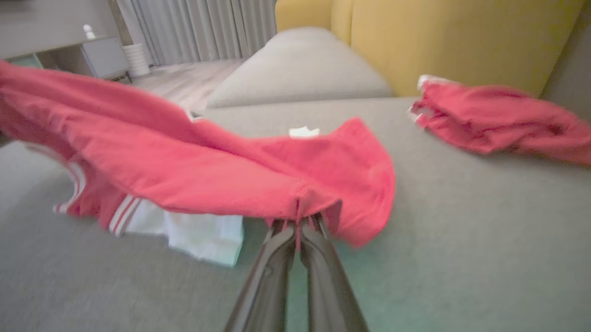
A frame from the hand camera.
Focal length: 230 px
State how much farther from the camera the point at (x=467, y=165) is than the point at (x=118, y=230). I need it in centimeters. around 3.4 cm
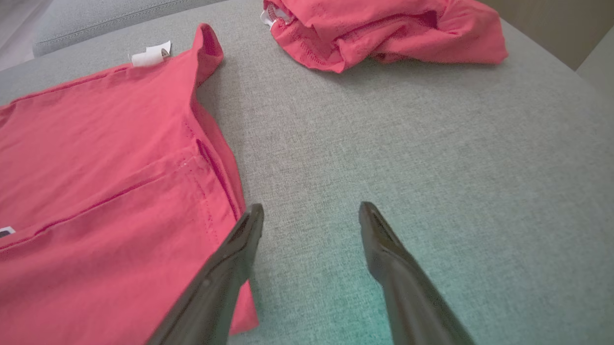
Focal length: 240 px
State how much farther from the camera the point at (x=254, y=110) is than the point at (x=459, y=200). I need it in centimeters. around 4.3 cm
